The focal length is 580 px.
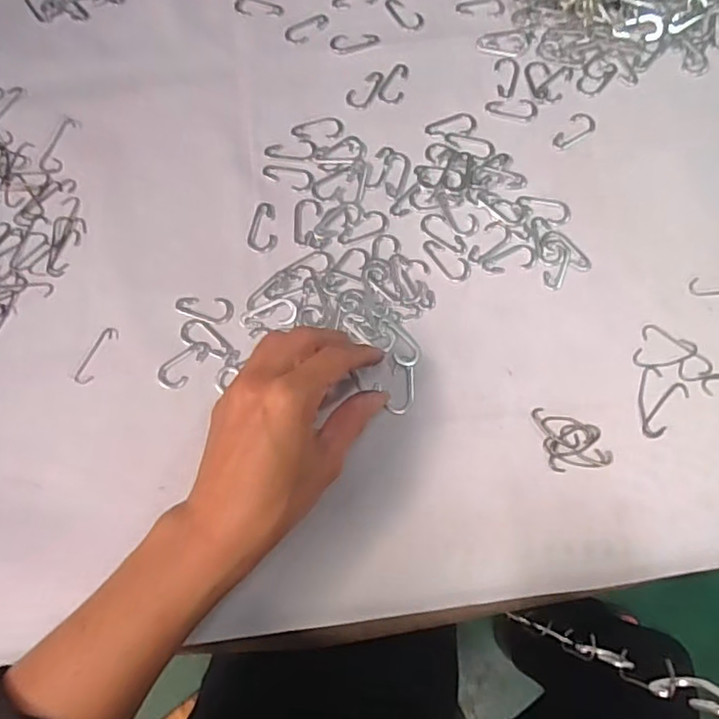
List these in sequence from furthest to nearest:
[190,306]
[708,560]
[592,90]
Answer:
1. [592,90]
2. [190,306]
3. [708,560]

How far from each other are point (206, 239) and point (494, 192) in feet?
0.654

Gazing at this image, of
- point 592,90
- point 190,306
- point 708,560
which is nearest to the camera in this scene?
point 708,560

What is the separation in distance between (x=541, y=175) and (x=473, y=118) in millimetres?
66

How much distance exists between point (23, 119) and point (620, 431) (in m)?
0.462

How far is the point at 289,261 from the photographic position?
391mm

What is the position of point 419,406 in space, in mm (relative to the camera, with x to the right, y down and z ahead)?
(37, 29, 354)

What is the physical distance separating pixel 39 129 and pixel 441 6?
312mm

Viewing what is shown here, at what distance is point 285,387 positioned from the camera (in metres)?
0.275

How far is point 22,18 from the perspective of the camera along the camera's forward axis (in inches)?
18.13

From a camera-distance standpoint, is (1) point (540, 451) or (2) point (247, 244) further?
(2) point (247, 244)

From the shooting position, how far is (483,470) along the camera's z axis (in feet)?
1.120

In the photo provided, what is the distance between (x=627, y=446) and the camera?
0.343 metres

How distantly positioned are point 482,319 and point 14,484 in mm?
304

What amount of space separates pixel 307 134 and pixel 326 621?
32.4cm

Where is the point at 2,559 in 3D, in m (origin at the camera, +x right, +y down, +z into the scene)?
(-0.208, 0.117, 0.343)

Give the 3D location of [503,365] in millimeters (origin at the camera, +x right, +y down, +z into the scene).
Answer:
(90, 4, 363)

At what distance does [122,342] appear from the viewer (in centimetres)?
37.8

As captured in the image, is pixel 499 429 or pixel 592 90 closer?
pixel 499 429

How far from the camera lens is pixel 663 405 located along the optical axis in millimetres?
350

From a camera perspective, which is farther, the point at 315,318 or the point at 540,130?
the point at 540,130

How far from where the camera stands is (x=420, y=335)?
1.217ft

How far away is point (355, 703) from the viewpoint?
0.326 m
